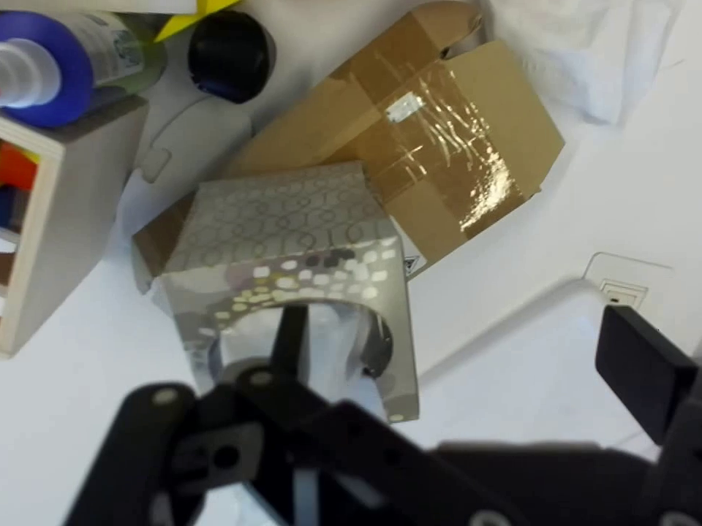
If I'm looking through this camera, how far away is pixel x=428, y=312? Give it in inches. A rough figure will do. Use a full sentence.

Pixel x=428, y=312 lies at roughly 18 inches from the camera.

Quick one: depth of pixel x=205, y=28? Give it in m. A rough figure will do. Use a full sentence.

The depth of pixel x=205, y=28 is 0.34 metres.

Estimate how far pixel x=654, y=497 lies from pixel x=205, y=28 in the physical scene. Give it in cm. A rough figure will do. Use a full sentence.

The segment joining pixel x=205, y=28 and pixel x=654, y=497 has a length of 35 centimetres.

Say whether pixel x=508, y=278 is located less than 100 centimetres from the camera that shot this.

Yes

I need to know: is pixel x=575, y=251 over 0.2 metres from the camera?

Yes

